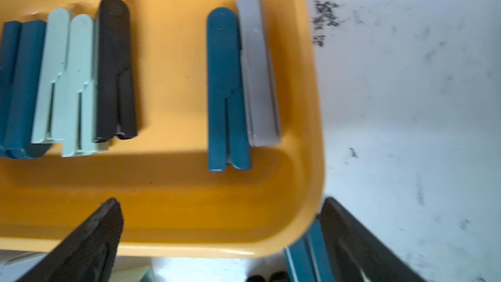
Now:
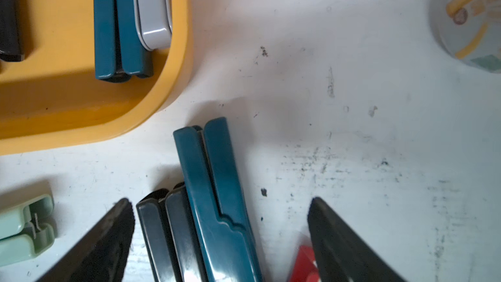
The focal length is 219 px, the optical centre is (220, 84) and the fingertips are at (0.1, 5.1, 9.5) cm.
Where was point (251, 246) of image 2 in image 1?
out of view
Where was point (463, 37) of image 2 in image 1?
out of view
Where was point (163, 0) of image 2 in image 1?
[273, 109]
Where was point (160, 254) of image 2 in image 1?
out of view
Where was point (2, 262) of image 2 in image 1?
out of view
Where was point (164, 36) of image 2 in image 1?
[273, 141]
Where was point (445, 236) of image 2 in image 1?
out of view
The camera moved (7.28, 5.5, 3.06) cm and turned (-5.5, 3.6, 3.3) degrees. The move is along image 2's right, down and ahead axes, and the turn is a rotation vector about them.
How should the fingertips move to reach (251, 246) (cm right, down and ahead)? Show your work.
Same point in image 1: out of view, so can't triangulate
Estimated depth ≈ 13.6 cm
Right of the camera ≈ 1.9 cm
Down from the camera ≈ 9.4 cm
From the fingertips = (right, down, depth) - fingertips = (1.9, 9.4, 13.6) - (0.1, 5.1, 9.5) = (1.8, 4.3, 4.1) cm
Between the fingers? no
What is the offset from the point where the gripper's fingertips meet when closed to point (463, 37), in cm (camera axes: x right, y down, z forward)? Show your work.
Same point in image 1: out of view, so can't triangulate
Estimated depth ≈ 13.5 cm
Right of the camera ≈ 15.1 cm
Down from the camera ≈ -2.7 cm
From the fingertips = (right, down, depth) - fingertips = (15.1, -2.7, 13.5) - (0.1, 5.1, 9.5) = (15.0, -7.8, 4.0) cm
Between the fingers? no
